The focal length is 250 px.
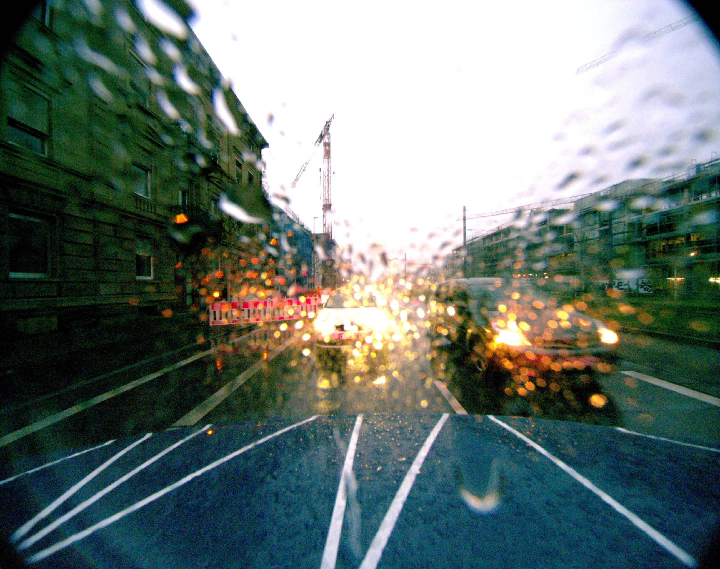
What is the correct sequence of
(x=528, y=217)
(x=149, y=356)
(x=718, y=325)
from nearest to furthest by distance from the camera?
(x=149, y=356)
(x=718, y=325)
(x=528, y=217)

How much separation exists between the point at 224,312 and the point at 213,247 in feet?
24.2

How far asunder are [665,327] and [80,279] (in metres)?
20.2

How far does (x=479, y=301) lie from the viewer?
22.6 feet

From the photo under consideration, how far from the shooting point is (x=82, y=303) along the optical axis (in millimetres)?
8499

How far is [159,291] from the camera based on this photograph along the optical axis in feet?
38.1

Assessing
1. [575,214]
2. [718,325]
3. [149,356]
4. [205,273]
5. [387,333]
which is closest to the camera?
[387,333]

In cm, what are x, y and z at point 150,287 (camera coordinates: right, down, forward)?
(-928, 3, 1115)

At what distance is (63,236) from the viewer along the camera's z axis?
799 centimetres

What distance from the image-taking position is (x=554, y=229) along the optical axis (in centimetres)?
6314

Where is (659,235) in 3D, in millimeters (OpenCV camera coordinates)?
(46711, -8155, 39603)

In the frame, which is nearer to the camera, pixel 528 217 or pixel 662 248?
pixel 662 248

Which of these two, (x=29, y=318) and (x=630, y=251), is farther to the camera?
(x=630, y=251)

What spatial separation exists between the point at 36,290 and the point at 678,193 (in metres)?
68.3

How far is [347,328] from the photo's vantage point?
18.1 feet

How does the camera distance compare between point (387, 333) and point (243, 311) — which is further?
point (243, 311)

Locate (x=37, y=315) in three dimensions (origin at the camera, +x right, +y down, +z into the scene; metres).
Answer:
(-9.39, 0.82, 7.33)

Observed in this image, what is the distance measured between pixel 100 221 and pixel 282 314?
23.3ft

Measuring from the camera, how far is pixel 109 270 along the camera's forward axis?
934 centimetres

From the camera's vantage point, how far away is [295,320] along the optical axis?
35.9 feet

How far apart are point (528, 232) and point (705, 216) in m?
39.1

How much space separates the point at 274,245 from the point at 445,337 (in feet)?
81.2

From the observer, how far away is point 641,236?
42.3m
